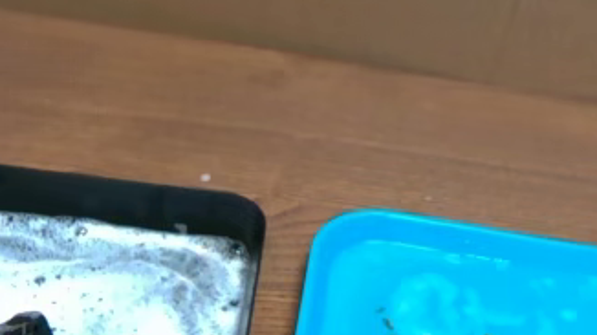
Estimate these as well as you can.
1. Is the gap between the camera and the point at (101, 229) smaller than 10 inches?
No.
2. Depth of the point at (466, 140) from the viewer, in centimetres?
50.2 centimetres.
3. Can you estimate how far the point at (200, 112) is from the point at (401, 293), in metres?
0.236 metres.
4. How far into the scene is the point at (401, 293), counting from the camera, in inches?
13.3 inches.
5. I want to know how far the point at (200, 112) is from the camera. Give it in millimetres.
490 millimetres.
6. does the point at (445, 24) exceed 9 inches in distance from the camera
Yes.
